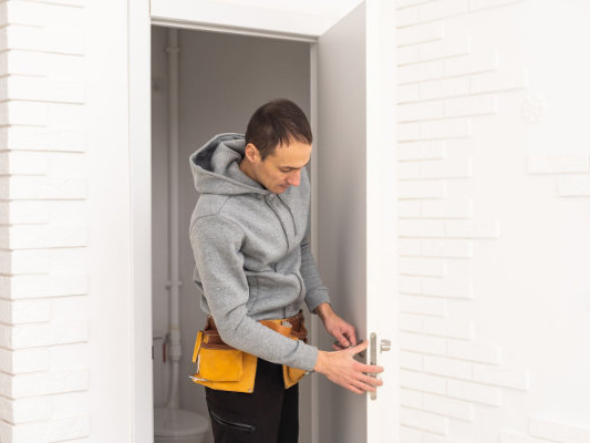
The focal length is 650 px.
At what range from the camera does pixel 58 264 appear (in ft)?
6.13

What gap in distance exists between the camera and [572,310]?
1.78m

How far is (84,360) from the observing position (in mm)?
1905

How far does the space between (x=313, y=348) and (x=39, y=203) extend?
2.87 feet

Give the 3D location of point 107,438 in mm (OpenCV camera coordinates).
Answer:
(-562, 650, 1950)

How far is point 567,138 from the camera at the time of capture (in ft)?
5.85

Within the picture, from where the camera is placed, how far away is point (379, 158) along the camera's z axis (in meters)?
1.67

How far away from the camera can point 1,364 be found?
1855mm

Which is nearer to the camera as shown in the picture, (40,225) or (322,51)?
(40,225)

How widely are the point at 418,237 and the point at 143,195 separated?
34.8 inches

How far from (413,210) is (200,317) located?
1647 millimetres

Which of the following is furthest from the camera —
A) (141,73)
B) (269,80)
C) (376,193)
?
(269,80)

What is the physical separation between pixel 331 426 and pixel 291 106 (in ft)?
3.39

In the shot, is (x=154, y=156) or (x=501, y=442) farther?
(x=154, y=156)

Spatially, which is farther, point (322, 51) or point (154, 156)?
point (154, 156)

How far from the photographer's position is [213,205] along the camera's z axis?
166 centimetres

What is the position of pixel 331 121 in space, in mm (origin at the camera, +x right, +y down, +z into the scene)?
(117, -321, 2074)

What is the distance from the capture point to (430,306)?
2079 mm

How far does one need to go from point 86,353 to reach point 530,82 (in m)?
1.51

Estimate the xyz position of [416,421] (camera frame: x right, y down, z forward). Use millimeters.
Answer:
(400, 656, 2127)

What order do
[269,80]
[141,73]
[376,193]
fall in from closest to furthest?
[376,193] < [141,73] < [269,80]

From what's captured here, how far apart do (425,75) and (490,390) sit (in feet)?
3.26

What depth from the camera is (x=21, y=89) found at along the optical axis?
1814mm
